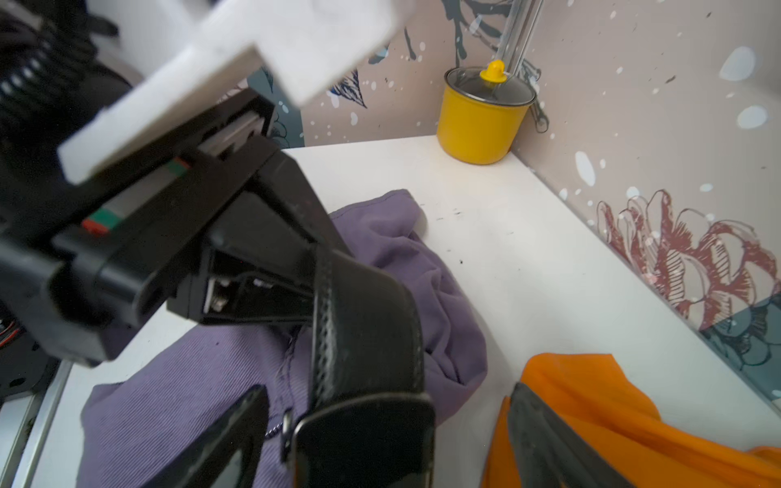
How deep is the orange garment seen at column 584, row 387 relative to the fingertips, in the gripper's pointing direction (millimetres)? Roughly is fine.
129
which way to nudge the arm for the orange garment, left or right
right
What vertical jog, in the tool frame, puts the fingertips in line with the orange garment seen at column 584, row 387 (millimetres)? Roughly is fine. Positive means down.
165
